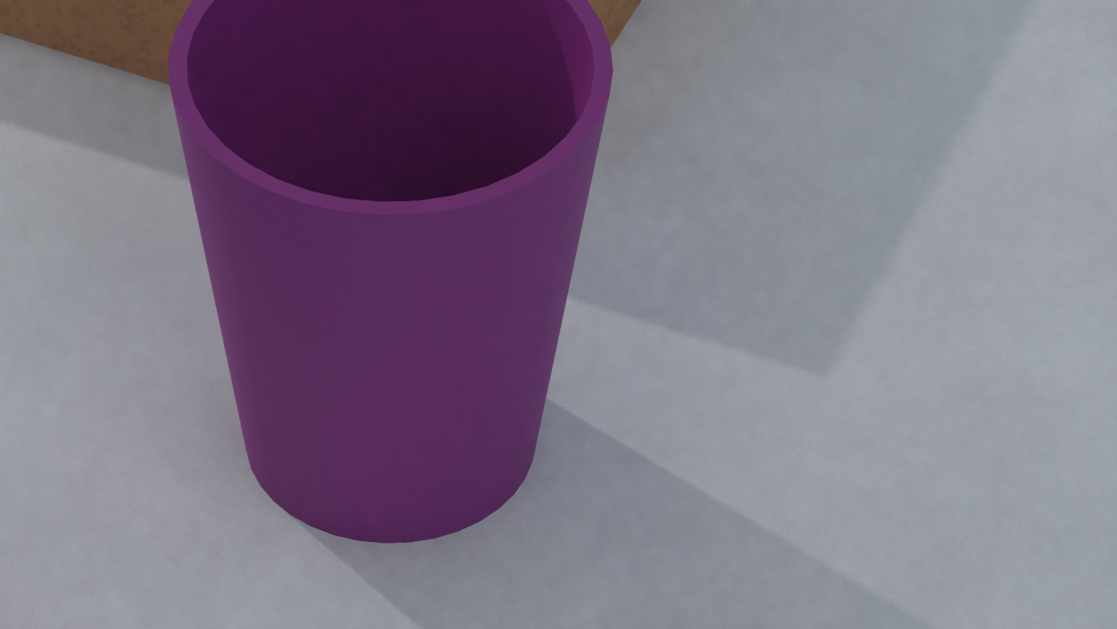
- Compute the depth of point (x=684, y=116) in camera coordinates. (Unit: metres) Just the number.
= 0.931
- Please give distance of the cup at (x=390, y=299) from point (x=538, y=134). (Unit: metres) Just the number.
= 0.055
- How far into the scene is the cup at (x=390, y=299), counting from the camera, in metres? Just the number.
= 0.800
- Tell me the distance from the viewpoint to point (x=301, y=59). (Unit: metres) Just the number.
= 0.843
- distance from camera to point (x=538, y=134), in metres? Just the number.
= 0.841
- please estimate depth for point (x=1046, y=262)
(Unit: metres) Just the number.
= 0.905
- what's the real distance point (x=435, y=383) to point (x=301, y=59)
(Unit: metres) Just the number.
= 0.063
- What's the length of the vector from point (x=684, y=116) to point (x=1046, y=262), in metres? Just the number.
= 0.075
